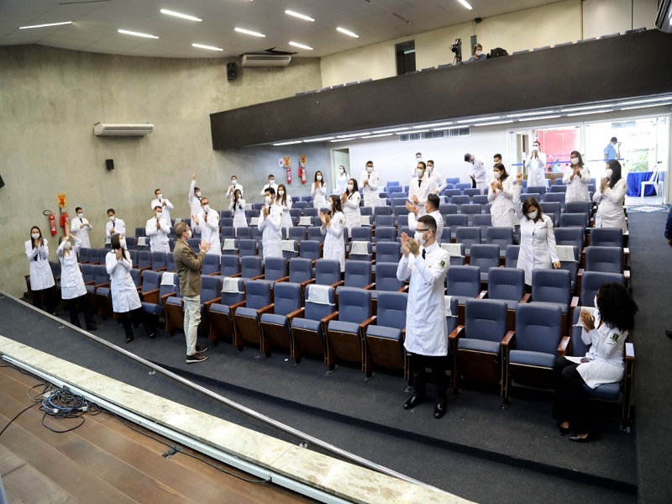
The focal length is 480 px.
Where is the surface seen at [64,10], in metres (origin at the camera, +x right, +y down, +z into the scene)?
(-5.10, -4.53, 9.01)

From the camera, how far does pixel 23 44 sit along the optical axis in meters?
11.3

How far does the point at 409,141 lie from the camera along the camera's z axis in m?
16.8

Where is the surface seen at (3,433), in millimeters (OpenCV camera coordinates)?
(-2433, 1332, 3518)

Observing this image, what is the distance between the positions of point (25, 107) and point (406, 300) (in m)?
10.9

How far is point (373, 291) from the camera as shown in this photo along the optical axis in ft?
20.3

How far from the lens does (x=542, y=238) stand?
5.96 metres

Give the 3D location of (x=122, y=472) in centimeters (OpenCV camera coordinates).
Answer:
(-131, 135, 295)

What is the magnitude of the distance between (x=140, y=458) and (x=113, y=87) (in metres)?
12.8

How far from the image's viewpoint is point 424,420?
14.6 ft

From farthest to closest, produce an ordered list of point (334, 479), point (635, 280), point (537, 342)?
point (635, 280) > point (537, 342) > point (334, 479)

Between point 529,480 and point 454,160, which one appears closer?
point 529,480

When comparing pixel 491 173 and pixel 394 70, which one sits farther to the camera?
pixel 394 70

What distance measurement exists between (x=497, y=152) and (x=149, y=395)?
13759 millimetres

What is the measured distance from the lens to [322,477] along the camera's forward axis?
2.60 metres

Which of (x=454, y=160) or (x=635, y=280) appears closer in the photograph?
(x=635, y=280)

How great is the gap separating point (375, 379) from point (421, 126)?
945cm

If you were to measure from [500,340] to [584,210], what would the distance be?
16.0 ft

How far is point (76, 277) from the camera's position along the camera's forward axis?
809cm

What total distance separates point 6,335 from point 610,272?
8176 millimetres

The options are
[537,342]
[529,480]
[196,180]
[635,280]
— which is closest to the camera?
[529,480]

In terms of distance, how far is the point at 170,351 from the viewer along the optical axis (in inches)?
273

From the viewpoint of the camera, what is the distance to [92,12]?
966 cm
